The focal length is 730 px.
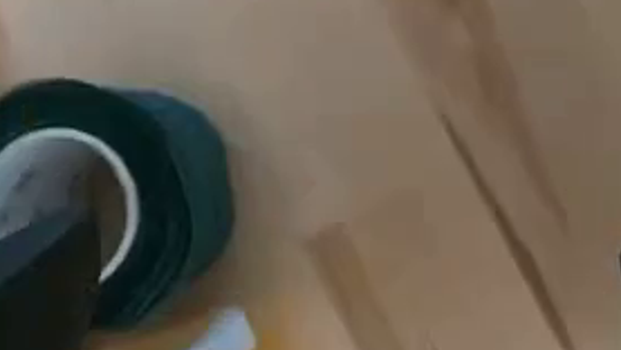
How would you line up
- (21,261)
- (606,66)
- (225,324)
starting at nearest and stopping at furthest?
(21,261) < (225,324) < (606,66)

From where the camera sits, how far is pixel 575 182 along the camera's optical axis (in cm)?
17.5

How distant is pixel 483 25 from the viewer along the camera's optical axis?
0.579 feet

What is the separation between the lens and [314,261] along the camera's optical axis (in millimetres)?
182

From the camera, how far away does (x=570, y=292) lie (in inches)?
6.94

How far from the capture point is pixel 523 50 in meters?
0.176

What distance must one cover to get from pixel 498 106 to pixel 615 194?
3.4cm

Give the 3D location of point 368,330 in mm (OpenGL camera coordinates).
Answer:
(14, -38, -181)

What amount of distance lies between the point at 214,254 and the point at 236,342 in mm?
29

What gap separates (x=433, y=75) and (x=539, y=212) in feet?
0.136

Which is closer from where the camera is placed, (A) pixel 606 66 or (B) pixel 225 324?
(B) pixel 225 324

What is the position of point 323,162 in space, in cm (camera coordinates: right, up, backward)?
(0.3, 0.3, -18.1)

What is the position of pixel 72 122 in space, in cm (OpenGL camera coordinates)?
(-4.4, 1.0, -13.4)

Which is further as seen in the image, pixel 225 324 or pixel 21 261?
pixel 225 324

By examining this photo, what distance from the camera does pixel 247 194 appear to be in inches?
7.22

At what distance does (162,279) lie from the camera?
0.456 ft

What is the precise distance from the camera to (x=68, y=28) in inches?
7.37

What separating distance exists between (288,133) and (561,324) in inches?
3.16

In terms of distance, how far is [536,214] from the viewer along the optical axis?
6.95 inches

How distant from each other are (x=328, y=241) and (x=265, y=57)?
48mm

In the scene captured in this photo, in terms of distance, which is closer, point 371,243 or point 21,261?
point 21,261

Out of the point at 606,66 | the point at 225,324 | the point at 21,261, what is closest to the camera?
the point at 21,261

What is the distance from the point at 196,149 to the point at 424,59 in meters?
0.061
